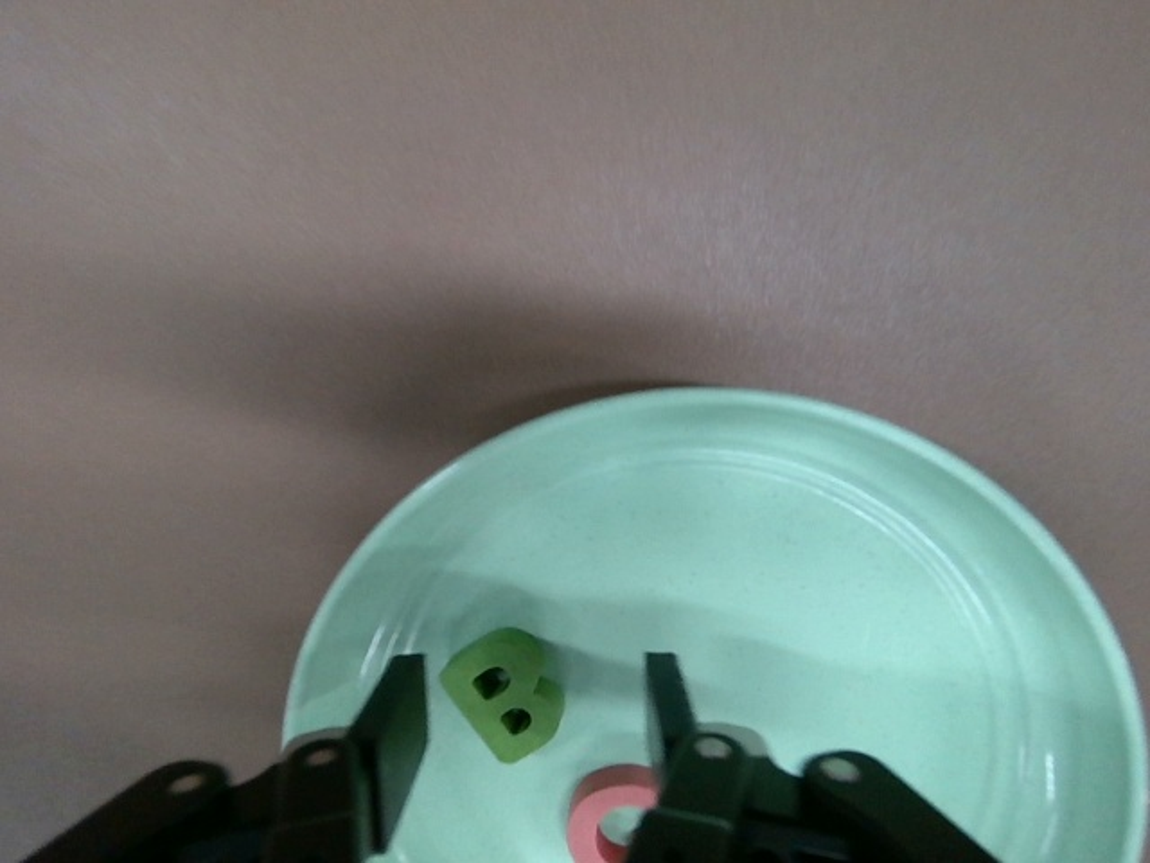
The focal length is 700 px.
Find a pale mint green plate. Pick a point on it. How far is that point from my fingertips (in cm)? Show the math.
Where the fingertips would meet: at (533, 687), depth: about 16.4 cm
Pale mint green plate: at (849, 592), depth: about 17.2 cm
Forward = object depth - fingertip depth = 17.2 - 16.4 = 0.8 cm
Right of the fingertips: about 7.8 cm
Down from the fingertips: about -2.1 cm
Straight-line distance = sqrt(forward^2 + right^2 + down^2) = sqrt(0.8^2 + 7.8^2 + (-2.1)^2) = 8.1 cm
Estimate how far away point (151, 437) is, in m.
0.18
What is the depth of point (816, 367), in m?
0.17
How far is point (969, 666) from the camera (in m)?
0.17
